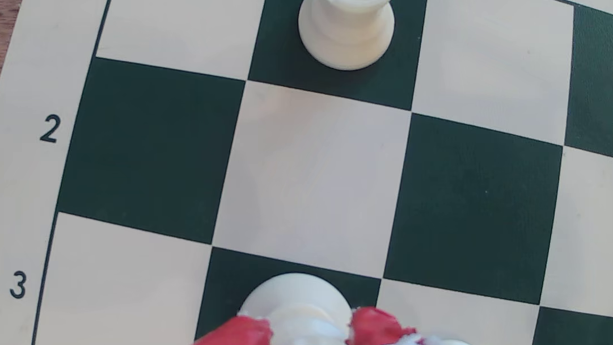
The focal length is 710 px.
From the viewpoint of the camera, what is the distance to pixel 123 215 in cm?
15.2

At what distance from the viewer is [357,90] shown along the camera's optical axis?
155mm

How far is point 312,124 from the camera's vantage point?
15.4 cm

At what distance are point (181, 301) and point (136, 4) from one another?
7.0 centimetres

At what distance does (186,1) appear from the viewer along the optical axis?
0.519 ft

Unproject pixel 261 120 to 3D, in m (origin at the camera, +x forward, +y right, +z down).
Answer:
(0.154, -0.010, -0.012)

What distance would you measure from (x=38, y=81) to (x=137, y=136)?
0.096 ft

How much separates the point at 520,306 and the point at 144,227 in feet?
0.281

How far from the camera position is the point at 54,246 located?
0.151 meters

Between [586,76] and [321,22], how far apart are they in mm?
66

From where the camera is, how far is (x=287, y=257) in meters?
0.150

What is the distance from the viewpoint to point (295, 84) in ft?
0.510

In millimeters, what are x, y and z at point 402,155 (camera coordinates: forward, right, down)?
(153, 21, -4)

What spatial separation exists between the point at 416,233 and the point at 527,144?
0.109ft

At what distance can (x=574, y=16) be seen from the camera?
0.518ft

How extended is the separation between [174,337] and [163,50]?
0.065 meters

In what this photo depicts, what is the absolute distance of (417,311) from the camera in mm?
149

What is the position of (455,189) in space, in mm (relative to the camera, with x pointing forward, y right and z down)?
(152, 33, 4)
